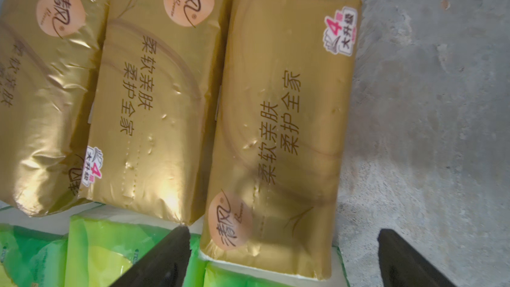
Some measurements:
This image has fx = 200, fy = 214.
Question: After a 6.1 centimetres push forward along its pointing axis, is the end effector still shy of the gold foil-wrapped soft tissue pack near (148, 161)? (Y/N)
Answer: N

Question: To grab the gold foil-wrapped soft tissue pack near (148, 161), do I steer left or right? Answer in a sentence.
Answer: The lateral correction needed for the gold foil-wrapped soft tissue pack near (148, 161) is to the left.

